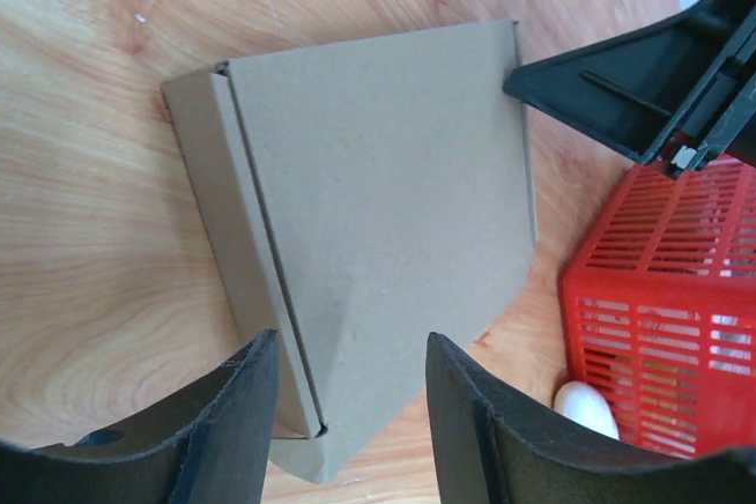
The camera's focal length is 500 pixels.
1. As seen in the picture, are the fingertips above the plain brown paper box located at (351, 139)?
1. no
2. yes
1
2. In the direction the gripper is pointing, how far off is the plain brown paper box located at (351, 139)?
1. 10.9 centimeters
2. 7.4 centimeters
2
